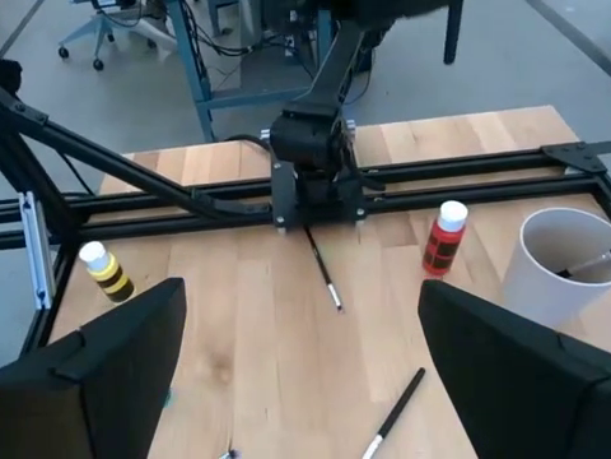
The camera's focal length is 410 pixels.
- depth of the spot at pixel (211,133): 2.0 m
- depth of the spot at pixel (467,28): 2.6 m
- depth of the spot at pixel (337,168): 0.5 m
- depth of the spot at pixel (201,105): 1.8 m
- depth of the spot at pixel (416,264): 0.5 m
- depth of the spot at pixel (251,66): 2.0 m
